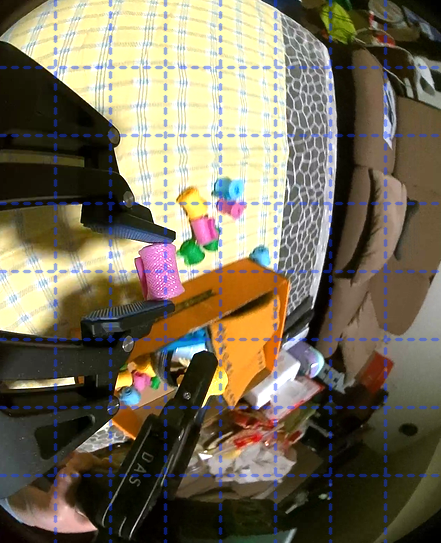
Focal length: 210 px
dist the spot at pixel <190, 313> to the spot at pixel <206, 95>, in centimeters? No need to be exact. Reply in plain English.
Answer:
The distance separating the spot at pixel <190, 313> and the spot at pixel <206, 95> is roughly 26cm.
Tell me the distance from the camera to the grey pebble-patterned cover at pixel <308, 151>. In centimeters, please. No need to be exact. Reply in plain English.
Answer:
In camera coordinates, the grey pebble-patterned cover at pixel <308, 151> has a depth of 34cm.
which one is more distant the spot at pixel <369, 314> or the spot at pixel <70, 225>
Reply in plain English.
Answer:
Depth comparison of the spot at pixel <369, 314> and the spot at pixel <70, 225>: the farther is the spot at pixel <369, 314>.
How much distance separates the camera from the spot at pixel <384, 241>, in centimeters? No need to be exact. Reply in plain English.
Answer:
The depth of the spot at pixel <384, 241> is 70cm.
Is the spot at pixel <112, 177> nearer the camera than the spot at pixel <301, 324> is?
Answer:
Yes.
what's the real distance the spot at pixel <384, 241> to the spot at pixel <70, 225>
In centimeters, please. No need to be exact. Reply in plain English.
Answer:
Measured in 3D, the distance from the spot at pixel <384, 241> to the spot at pixel <70, 225> is 98cm.
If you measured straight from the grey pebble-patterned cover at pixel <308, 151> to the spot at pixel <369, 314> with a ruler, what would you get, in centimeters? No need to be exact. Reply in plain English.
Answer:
The direct distance between the grey pebble-patterned cover at pixel <308, 151> and the spot at pixel <369, 314> works out to 131cm.
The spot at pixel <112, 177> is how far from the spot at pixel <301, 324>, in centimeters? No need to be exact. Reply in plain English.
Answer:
The straight-line distance between the spot at pixel <301, 324> and the spot at pixel <112, 177> is 62cm.
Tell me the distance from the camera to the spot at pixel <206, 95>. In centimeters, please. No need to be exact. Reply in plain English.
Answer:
The camera is separated from the spot at pixel <206, 95> by 19cm.
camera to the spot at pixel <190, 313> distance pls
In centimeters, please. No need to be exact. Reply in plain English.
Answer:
The spot at pixel <190, 313> appears at a camera distance of 24cm.
